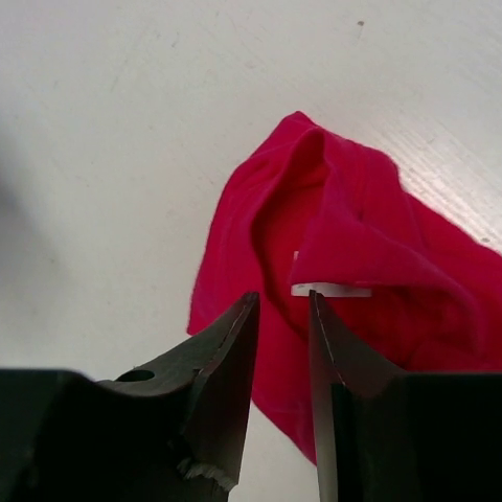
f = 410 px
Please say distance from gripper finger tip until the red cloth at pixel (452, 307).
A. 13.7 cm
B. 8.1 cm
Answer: B. 8.1 cm
